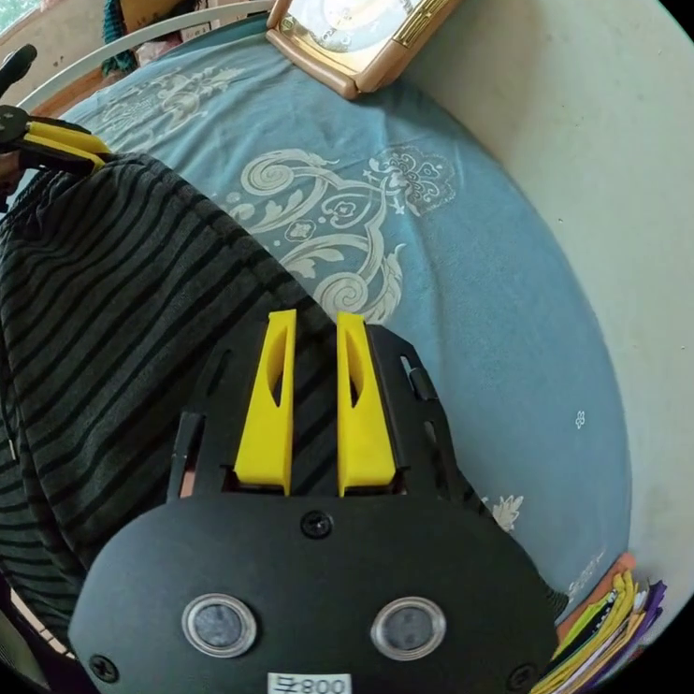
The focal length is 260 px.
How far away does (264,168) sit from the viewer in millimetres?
196

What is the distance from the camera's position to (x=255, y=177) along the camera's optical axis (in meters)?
0.194

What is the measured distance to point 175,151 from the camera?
18.3cm

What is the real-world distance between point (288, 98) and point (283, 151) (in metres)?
0.105

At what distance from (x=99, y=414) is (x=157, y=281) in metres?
0.103

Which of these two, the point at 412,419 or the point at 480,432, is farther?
the point at 480,432

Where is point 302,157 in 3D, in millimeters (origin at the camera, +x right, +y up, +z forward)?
(-38, 178, 205)

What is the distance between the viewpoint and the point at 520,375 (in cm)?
20.6

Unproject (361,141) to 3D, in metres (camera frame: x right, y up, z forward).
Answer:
(0.021, 0.209, 0.219)

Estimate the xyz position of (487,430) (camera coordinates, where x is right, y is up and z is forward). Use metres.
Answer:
(0.114, -0.068, 0.193)

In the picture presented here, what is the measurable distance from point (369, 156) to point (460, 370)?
215 millimetres

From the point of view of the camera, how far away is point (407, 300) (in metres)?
0.197

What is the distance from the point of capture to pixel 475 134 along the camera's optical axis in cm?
25.2

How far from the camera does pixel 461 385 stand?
194 mm

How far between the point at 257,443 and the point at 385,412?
38 mm

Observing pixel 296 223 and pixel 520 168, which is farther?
pixel 520 168

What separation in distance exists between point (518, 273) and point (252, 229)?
0.249 meters

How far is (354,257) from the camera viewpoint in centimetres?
19.6

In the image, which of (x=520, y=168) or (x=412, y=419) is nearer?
(x=412, y=419)

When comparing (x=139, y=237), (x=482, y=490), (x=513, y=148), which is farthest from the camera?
(x=513, y=148)

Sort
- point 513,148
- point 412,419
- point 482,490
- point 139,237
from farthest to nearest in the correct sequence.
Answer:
point 513,148, point 482,490, point 139,237, point 412,419

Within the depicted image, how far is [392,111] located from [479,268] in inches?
8.62

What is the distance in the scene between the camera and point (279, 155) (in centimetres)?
20.1
